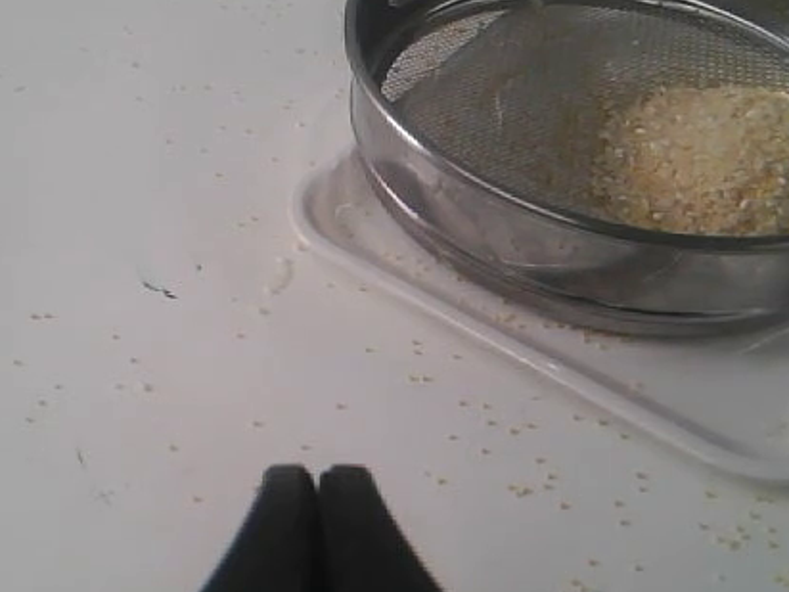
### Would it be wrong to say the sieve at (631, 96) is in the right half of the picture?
No.

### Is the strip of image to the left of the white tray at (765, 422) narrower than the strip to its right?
No.

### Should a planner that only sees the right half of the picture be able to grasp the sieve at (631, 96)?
Yes.

